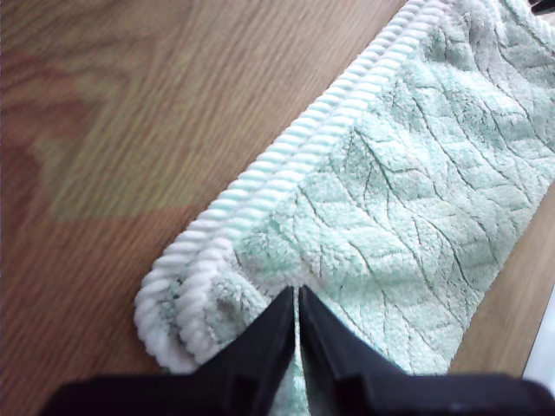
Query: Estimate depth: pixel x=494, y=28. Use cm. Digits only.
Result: 23.1
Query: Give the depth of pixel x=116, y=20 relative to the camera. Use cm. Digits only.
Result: 15.3
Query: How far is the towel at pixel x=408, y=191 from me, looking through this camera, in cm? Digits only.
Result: 19.5
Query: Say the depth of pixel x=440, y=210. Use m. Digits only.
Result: 0.203
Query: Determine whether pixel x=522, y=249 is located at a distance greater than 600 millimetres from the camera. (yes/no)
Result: No
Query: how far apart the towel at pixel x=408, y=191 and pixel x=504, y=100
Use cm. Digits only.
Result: 9.4
